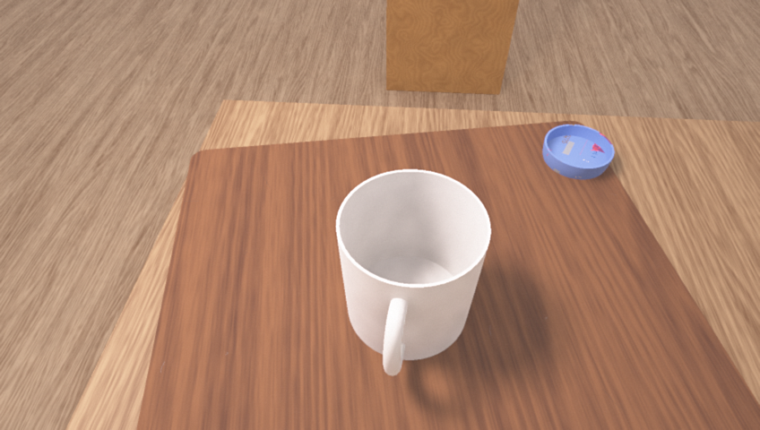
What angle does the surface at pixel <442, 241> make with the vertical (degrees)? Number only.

1

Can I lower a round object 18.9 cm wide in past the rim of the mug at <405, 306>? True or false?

False.

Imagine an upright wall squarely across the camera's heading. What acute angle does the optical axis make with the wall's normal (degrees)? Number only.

48

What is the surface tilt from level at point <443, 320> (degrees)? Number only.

89

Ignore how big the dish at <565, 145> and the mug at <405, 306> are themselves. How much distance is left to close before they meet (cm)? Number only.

15.5

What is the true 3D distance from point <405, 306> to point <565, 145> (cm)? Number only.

28.8

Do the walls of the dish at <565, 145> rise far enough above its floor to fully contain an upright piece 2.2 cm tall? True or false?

False.

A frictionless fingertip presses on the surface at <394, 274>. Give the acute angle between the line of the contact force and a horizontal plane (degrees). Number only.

90

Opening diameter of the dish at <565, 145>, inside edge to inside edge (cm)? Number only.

5.9

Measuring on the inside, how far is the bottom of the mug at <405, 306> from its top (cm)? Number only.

9.0

